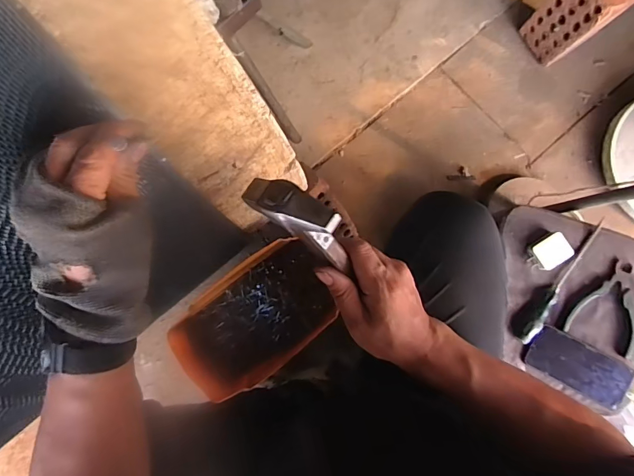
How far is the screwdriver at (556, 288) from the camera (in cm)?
67.5
